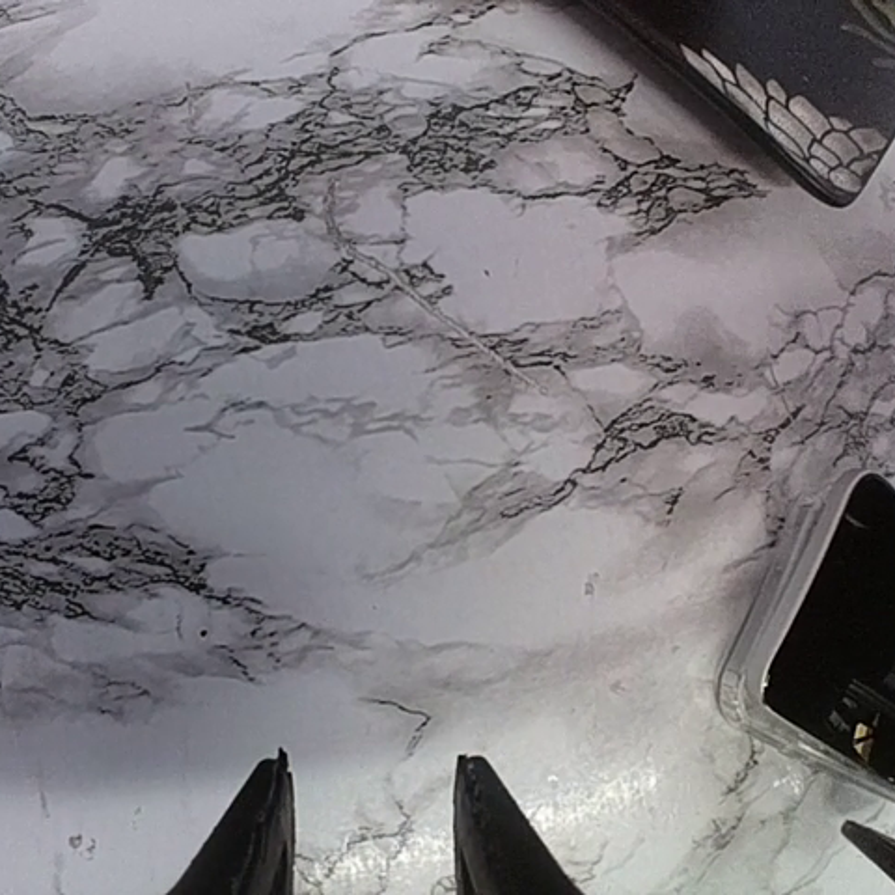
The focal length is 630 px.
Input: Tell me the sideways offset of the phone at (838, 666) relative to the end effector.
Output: Should be 128 millimeters to the right.
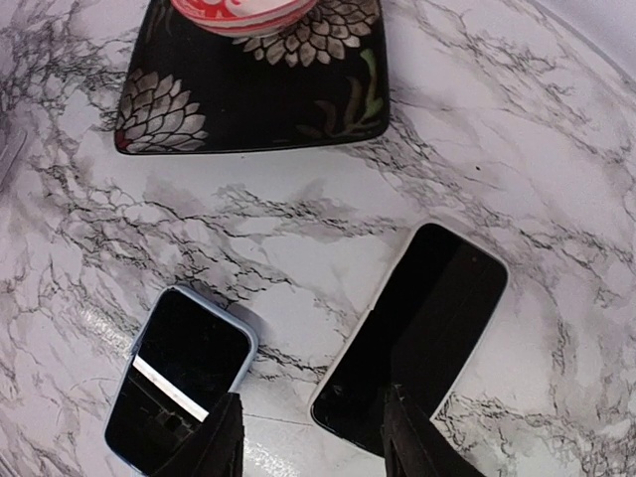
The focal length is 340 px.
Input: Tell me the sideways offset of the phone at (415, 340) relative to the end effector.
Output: Should be 64 millimeters to the right.
